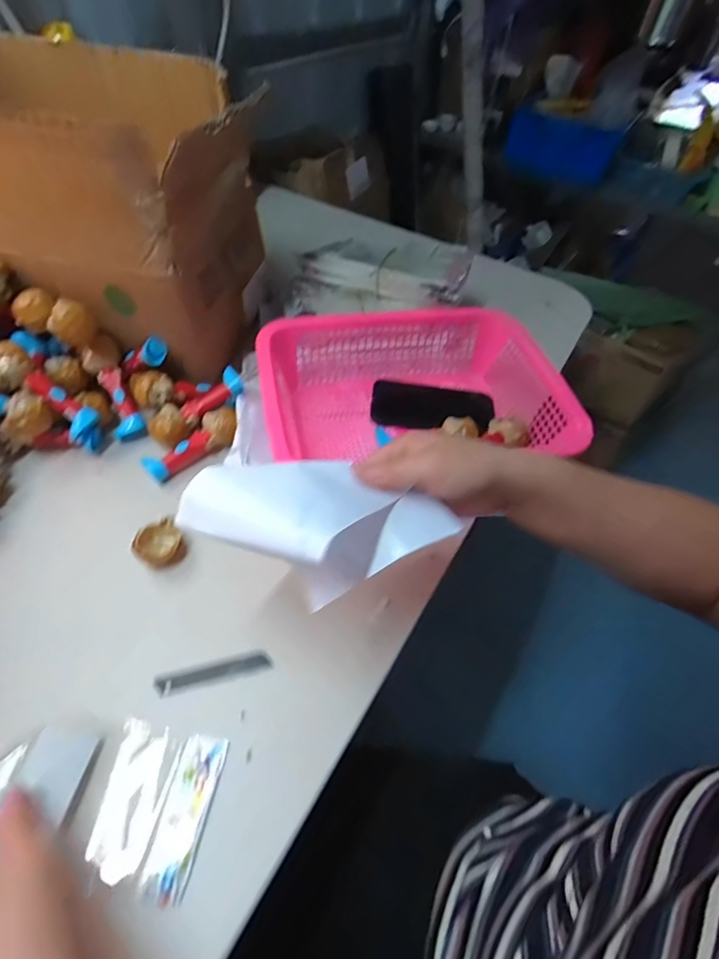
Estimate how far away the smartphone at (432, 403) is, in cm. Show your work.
Edges: (370, 402), (494, 416)
True size across the view: about 17.3 cm
Size in the image = sqrt((494 - 370)^2 + (416 - 402)^2) = 125 px
Focal length: about 460 px
Distance from the camera = focal length * true size / size in the image = 460 * 17.3 / 125 = 63.7 cm
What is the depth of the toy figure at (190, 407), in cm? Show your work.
Edges: (154, 438), (236, 372)
True size across the view: about 13.2 cm
Size in the image = sqrt((236 - 154)^2 + (438 - 372)^2) = 105 px
Distance from the camera = focal length * true size / size in the image = 460 * 13.2 / 105 = 57.8 cm
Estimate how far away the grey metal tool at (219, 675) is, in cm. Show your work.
Edges: (154, 688), (270, 658)
True size across the view: about 10.7 cm
Size in the image = sqrt((270 - 154)^2 + (688 - 658)^2) = 120 px
Distance from the camera = focal length * true size / size in the image = 460 * 10.7 / 120 = 41.0 cm
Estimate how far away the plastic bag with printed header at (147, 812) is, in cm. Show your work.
Edges: (200, 734), (149, 900)
True size across the view: about 13.0 cm
Size in the image = sqrt((200 - 149)^2 + (900 - 734)^2) = 174 px
Distance from the camera = focal length * true size / size in the image = 460 * 13.0 / 174 = 34.4 cm
